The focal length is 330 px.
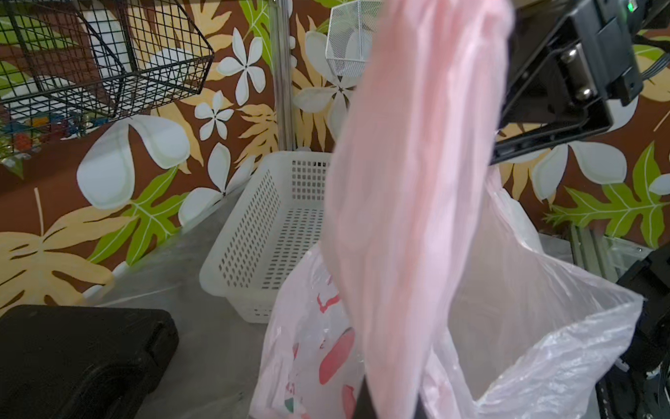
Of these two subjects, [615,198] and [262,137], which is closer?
[615,198]

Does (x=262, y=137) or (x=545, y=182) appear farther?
(x=262, y=137)

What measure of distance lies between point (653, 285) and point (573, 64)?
15.81 inches

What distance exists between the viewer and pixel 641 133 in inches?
20.67

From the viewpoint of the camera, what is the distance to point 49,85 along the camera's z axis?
1.506ft

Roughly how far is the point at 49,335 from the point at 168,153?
0.305 metres

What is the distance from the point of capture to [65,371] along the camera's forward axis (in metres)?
0.407

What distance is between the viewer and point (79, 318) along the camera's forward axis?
0.458m

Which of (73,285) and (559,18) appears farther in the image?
(73,285)

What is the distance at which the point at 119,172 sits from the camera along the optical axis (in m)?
0.576

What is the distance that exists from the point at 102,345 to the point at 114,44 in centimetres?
36.0

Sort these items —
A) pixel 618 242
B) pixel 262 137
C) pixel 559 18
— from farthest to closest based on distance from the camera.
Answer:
pixel 262 137
pixel 618 242
pixel 559 18

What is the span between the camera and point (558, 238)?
2.259ft

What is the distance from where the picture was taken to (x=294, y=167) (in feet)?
2.317

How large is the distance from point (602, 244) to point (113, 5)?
0.922 meters

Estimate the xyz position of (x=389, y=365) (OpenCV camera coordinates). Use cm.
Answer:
(1.2, 3.0, 7.1)

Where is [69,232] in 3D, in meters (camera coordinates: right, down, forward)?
(-0.367, 0.026, 0.539)

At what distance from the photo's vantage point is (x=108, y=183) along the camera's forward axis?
0.566m

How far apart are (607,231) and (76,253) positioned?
96.3 cm

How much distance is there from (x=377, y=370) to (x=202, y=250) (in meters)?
0.618

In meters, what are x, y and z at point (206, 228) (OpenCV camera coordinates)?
(-0.238, 0.030, 0.693)

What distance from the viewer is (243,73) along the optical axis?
742 millimetres

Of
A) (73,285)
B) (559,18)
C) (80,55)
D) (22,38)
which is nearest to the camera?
(559,18)
